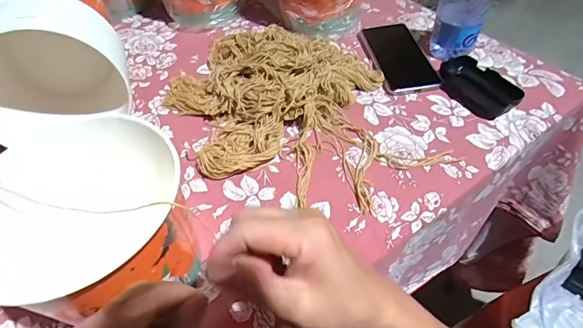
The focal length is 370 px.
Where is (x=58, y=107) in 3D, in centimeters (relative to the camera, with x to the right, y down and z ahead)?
(-36.1, -8.7, 57.2)

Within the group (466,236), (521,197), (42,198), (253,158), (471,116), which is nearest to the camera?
(42,198)

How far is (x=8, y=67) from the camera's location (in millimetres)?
494

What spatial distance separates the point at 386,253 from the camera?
371 mm

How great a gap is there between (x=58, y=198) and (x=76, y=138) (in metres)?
0.059

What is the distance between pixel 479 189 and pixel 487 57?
0.249 meters

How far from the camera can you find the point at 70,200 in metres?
0.293

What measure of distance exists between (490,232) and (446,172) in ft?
1.411

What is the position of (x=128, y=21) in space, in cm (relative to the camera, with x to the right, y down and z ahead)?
(-31.4, -27.4, 71.2)

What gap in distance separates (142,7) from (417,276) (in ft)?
2.292

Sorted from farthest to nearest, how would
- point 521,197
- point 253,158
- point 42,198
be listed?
point 521,197 → point 253,158 → point 42,198

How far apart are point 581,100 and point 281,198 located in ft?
1.453

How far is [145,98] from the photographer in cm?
56.0

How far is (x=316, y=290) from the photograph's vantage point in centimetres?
22.1

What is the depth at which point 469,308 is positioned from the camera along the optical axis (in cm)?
111.0

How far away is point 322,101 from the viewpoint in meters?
0.489

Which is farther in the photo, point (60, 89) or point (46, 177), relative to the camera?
point (60, 89)

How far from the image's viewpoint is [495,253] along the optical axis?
854 mm

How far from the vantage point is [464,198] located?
0.433 m

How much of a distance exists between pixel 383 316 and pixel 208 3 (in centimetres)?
58.5

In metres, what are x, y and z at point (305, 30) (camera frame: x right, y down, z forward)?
(0.023, -0.228, 0.633)

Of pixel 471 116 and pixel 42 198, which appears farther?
pixel 471 116
